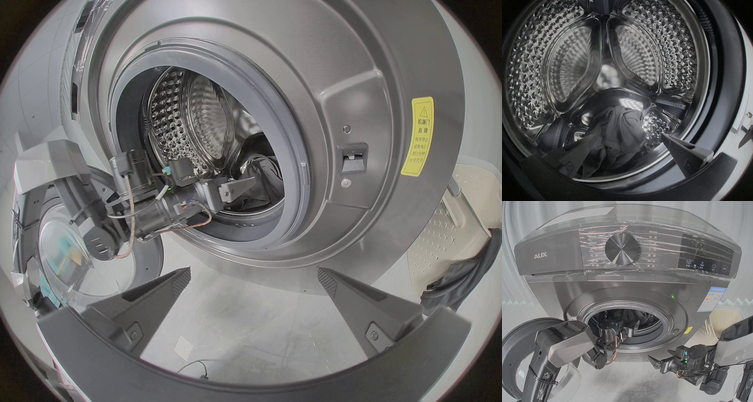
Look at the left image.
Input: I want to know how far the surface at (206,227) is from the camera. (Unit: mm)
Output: That's 300mm.
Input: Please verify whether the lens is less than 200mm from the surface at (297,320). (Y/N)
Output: N
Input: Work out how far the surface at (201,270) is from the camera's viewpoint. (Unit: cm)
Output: It's about 61.3cm away.
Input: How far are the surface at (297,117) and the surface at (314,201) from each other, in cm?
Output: ~7.5cm
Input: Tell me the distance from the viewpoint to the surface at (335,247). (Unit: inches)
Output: About 6.0in from the camera.
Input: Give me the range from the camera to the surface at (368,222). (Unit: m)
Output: I'd estimate 0.105m.
